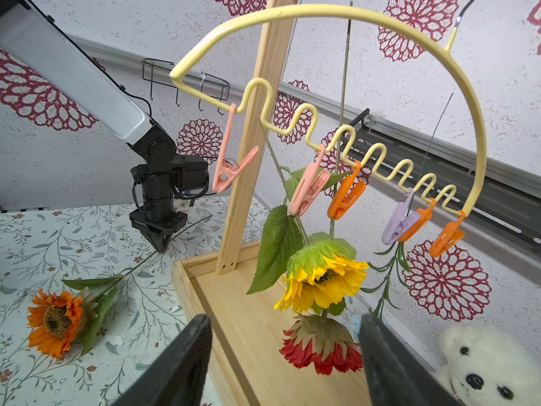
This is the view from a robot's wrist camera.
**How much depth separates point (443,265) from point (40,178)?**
approx. 14.0 cm

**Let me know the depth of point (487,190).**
approx. 38.6 cm

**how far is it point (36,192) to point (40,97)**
approx. 23.5 cm

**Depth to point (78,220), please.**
approx. 60.4 cm

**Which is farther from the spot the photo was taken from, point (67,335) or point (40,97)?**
point (40,97)

